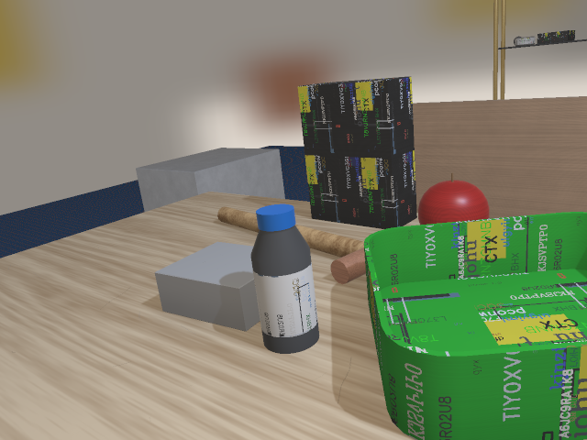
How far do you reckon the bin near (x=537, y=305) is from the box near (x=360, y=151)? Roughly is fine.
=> about 0.31 m
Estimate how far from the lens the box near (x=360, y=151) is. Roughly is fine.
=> about 0.65 m
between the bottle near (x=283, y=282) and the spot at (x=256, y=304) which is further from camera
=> the spot at (x=256, y=304)
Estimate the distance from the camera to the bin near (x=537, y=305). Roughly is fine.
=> about 0.41 m
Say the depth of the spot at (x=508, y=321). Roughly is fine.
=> about 0.40 m
